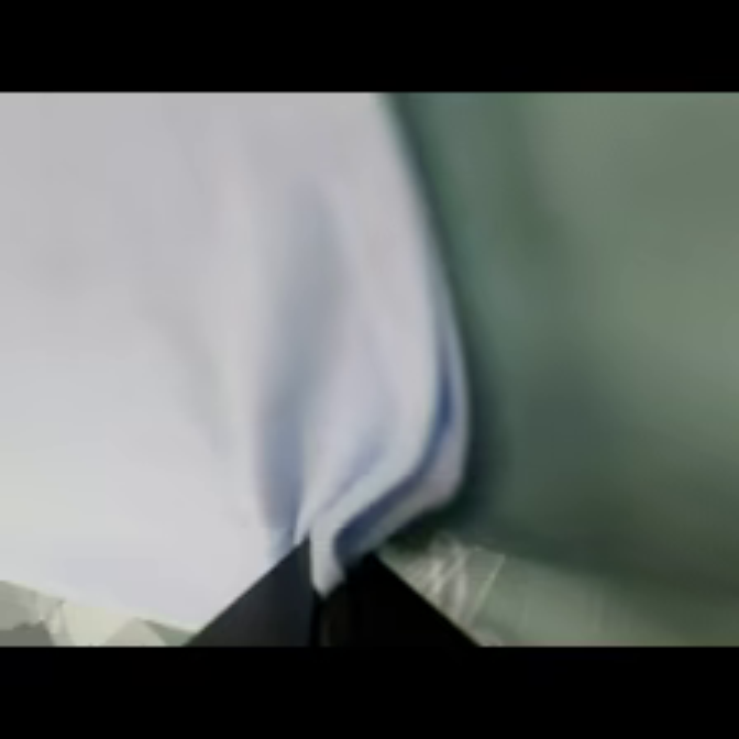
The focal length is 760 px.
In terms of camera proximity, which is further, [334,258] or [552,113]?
[334,258]

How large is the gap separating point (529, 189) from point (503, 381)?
33mm

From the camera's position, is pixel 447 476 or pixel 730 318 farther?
pixel 447 476

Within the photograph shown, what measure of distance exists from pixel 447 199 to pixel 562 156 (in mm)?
19

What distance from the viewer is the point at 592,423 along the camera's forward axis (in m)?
0.120

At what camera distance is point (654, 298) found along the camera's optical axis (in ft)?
0.334

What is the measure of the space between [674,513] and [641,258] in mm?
44

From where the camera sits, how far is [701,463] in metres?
0.113

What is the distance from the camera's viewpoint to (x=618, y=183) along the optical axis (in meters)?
0.096

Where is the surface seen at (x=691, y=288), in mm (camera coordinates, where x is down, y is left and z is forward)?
(-16, -49, 100)

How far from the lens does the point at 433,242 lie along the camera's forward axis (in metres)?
0.119

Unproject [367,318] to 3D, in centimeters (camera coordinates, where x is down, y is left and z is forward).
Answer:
(-1.7, -0.8, 13.6)

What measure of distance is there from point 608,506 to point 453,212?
2.17 inches

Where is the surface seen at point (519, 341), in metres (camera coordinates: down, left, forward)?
(-0.011, -0.031, 0.119)

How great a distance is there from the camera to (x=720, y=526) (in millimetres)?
116

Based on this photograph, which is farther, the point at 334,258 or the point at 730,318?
the point at 334,258

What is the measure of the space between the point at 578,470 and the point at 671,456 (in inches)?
0.61

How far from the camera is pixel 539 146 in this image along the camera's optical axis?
10.1cm

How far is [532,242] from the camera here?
0.109 meters

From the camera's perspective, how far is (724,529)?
0.381 feet

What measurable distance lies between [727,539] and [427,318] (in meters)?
0.058
